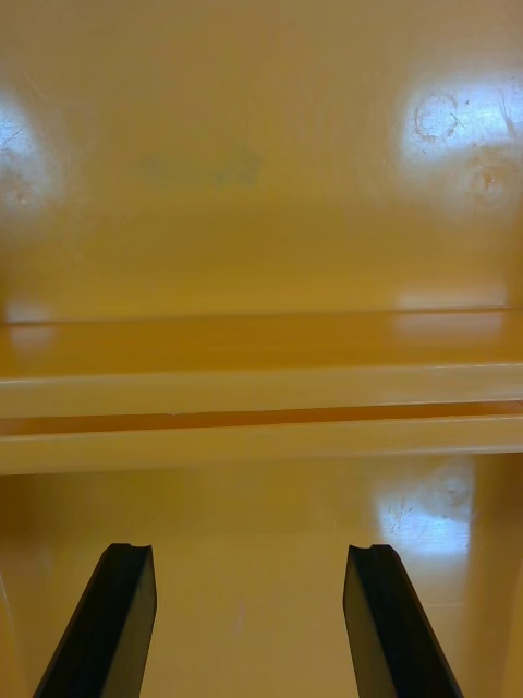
Quick check: how far is the surface at 157,153 from the surface at 100,215? -> 3.7 cm
Need the farther of the surface at 265,648 and the surface at 320,413 from the camera. -> the surface at 265,648
Is it the surface at 469,331 or the surface at 316,614 that's closer to the camera? -> the surface at 469,331
Which is closer to the camera if you compare the surface at 157,153 and the surface at 440,386? -> the surface at 440,386
Estimate how far the surface at 440,386 lies from the surface at 265,648 in the physical scene. -> 21.5 cm
Check whether the distance from the camera to the surface at 100,215 exceeds 10 cm. Reply YES or NO. -> YES
distance the surface at 469,331 and the surface at 320,413 -> 8.1 cm
